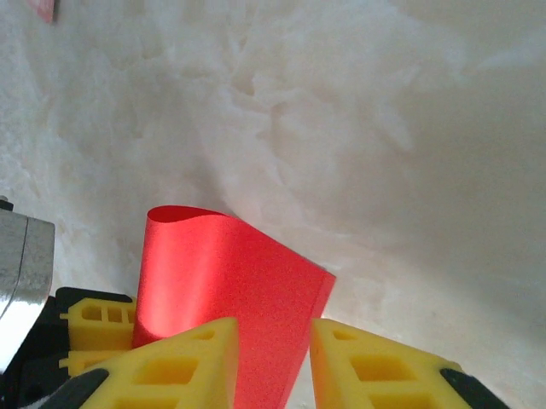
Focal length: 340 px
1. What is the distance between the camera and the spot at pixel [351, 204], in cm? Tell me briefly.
The camera is separated from the spot at pixel [351, 204] by 12.2 cm.
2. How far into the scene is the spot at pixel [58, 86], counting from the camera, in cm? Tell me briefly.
The spot at pixel [58, 86] appears at a camera distance of 25.6 cm.
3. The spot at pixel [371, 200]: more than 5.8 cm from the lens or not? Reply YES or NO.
YES
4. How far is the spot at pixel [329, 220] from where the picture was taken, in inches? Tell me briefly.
In camera coordinates, the spot at pixel [329, 220] has a depth of 5.1 in.
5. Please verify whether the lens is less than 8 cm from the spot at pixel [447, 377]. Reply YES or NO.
YES
